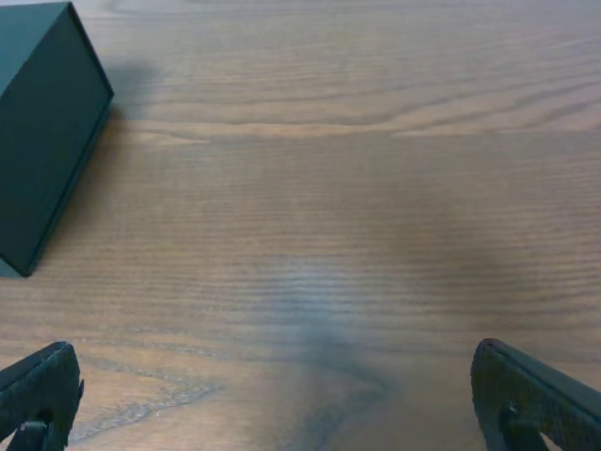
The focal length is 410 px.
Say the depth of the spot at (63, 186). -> 26.6 cm
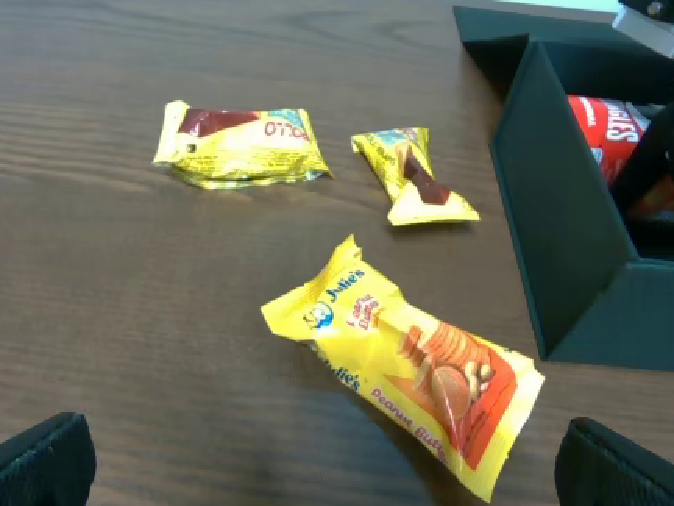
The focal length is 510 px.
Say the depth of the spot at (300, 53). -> 43.7 cm
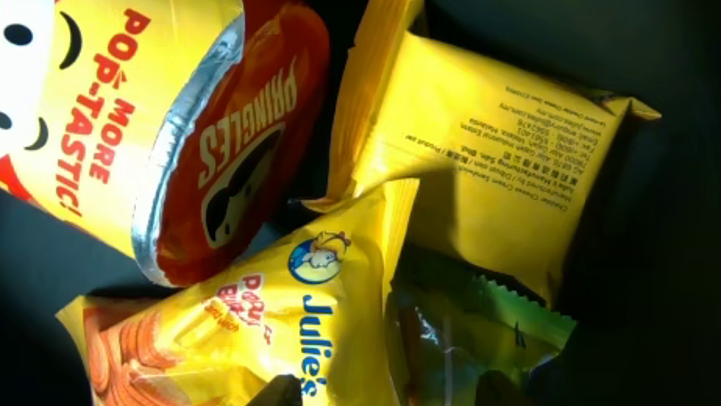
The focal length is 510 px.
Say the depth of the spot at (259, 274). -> 10.8 cm
